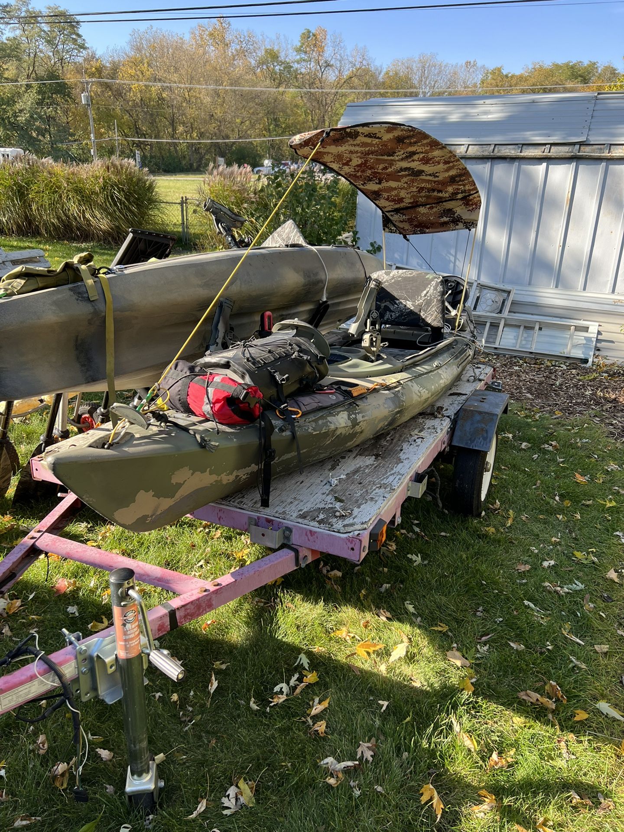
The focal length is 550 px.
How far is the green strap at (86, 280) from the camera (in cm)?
330.7
